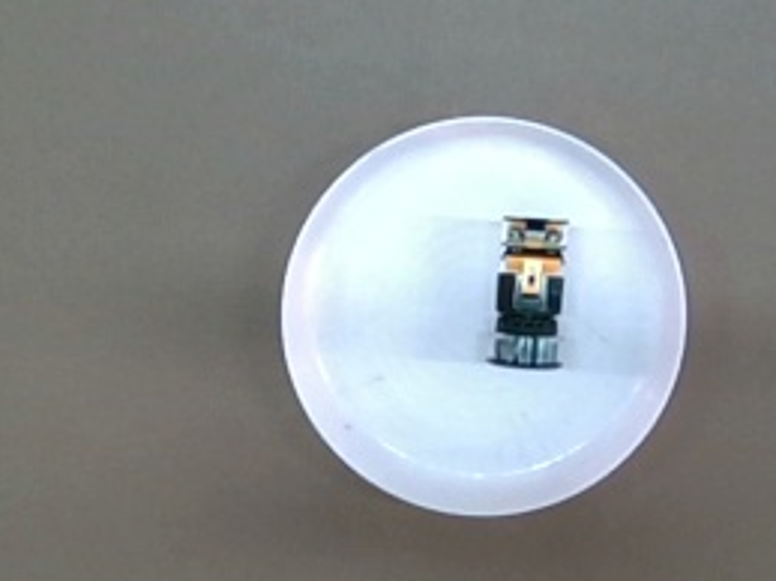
Query: Does the width of the plate seen at (453, 429) exceed 40 cm? (Y/N)
Result: N
Query: Find the distance between the plate seen at (453, 429) and the camera. (Unit: cm)
Result: The distance between the camera and the plate seen at (453, 429) comes out to 55.7 cm.
